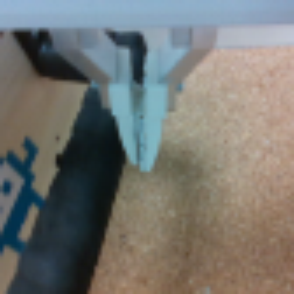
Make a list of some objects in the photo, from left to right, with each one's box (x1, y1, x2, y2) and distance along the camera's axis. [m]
1. wooden board: [0, 35, 88, 294]; 0.247 m
2. black foam tube: [7, 88, 126, 294]; 0.158 m
3. wooden board: [91, 49, 294, 294]; 0.313 m

